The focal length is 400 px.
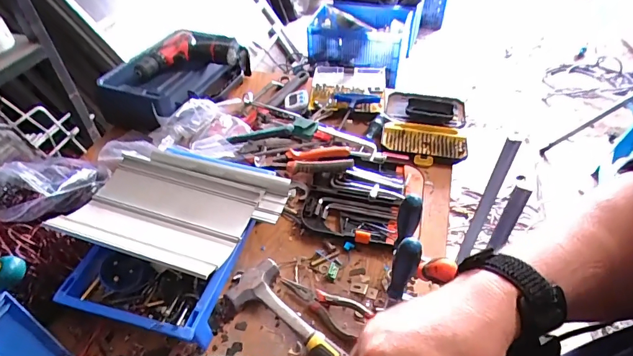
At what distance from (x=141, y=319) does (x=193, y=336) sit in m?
0.075

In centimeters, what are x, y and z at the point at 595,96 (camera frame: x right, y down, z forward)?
(132.7, -38.8, 188.8)

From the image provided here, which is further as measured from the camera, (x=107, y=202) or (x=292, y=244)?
(x=292, y=244)

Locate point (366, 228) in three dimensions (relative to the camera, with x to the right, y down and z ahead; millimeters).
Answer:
(88, 89, 700)

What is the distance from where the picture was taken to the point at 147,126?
0.923 metres

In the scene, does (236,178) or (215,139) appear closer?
(236,178)

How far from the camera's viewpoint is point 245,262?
0.669 m

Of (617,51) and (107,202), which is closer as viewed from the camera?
(107,202)

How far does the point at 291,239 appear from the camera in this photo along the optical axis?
703 mm

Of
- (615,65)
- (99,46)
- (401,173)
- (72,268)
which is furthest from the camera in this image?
(615,65)

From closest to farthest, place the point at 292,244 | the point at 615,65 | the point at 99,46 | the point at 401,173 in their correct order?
the point at 292,244
the point at 401,173
the point at 99,46
the point at 615,65

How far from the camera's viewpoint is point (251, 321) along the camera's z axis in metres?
0.598

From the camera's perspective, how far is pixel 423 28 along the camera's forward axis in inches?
87.00

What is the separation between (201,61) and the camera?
0.916m

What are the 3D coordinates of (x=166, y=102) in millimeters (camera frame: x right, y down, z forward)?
(-316, -160, 836)

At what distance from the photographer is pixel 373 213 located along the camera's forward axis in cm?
71.7

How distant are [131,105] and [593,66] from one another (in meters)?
2.267

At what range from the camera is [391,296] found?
540 millimetres

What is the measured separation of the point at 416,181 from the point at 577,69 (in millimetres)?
1883

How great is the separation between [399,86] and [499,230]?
1.929m

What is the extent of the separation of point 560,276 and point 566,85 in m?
2.085

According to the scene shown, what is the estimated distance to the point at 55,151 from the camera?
1150 mm

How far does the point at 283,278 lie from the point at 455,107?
21.47 inches
